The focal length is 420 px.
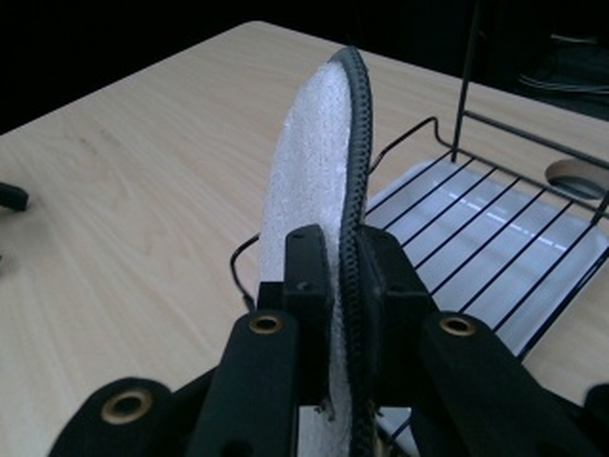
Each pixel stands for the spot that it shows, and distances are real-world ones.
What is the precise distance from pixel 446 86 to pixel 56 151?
0.44 meters

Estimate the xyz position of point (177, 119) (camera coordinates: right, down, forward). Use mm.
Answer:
(-145, -126, 471)

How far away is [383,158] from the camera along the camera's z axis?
1.201ft

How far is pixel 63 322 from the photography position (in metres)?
0.29

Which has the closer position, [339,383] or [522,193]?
[339,383]

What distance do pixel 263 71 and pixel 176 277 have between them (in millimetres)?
321

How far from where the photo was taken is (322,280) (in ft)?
0.27

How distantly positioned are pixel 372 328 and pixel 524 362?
0.630 ft

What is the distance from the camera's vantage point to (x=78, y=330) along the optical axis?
287 mm

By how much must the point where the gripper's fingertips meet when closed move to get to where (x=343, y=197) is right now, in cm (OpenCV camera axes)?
(0.4, -1.5, 0.1)

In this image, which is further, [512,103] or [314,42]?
[314,42]

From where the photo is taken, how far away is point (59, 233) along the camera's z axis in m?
0.36

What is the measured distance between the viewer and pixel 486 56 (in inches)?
45.56

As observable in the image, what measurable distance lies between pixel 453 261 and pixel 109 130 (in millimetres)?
408

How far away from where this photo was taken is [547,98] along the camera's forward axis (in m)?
1.31

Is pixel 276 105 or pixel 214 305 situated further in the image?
pixel 276 105

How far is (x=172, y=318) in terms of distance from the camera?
283mm

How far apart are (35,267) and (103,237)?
60 millimetres

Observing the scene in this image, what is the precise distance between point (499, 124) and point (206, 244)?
0.23 meters

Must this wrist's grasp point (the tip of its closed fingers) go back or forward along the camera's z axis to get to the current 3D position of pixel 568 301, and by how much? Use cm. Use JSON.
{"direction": "forward", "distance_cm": 11.7}

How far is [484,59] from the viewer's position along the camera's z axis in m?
1.17

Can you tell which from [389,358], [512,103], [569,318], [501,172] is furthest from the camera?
[512,103]

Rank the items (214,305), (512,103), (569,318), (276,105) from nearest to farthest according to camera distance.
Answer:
(569,318), (214,305), (512,103), (276,105)

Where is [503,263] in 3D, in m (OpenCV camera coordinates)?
(0.128, 0.023, 0.268)

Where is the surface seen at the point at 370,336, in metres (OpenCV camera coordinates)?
(0.013, 0.021, 0.082)

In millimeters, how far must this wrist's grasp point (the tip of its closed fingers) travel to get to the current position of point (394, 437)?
110

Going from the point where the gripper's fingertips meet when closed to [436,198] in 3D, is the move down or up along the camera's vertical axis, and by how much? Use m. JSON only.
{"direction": "up", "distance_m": 0.028}
